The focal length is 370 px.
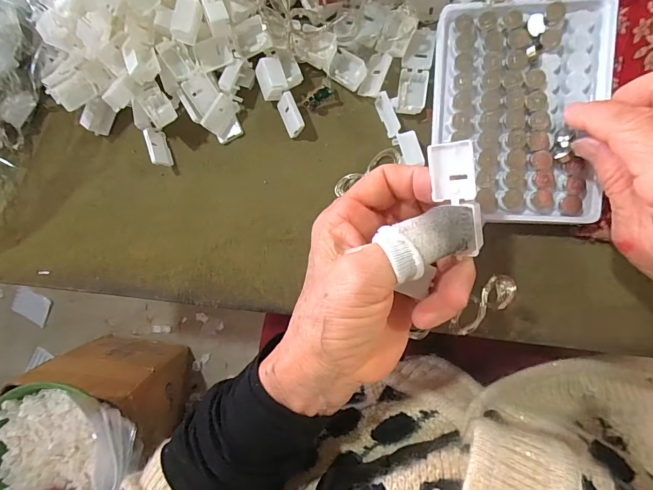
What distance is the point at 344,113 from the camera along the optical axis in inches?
10.62

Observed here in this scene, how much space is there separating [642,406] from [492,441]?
0.199 metres

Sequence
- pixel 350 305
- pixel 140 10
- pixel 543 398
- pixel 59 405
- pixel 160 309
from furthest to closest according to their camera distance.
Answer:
pixel 160 309, pixel 59 405, pixel 543 398, pixel 140 10, pixel 350 305

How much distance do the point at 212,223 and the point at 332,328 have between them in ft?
0.515

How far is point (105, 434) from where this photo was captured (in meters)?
0.595

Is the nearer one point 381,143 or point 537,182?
point 537,182

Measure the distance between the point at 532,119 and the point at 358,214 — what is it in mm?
123

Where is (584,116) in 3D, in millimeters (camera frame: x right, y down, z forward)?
(130, -65, 201)

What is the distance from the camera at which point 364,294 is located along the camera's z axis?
166 millimetres

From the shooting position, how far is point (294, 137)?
27.2 centimetres

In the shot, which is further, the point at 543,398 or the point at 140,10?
the point at 543,398

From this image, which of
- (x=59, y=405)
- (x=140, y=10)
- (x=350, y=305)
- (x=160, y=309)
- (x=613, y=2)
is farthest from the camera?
(x=160, y=309)

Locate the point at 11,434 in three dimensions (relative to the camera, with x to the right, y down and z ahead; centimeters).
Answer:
(-63.0, 37.9, 69.9)

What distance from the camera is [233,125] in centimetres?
27.6

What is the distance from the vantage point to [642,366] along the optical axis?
32.9 centimetres

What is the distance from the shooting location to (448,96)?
9.54 inches

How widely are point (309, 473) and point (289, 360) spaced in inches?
6.23

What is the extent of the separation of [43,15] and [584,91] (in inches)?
13.76

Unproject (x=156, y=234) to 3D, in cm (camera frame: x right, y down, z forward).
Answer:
(-13.7, -0.8, 29.1)

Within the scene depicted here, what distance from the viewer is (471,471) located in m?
0.198

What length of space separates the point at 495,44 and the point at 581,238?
13.3cm

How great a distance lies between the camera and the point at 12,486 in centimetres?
69.0

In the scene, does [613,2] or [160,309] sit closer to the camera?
[613,2]
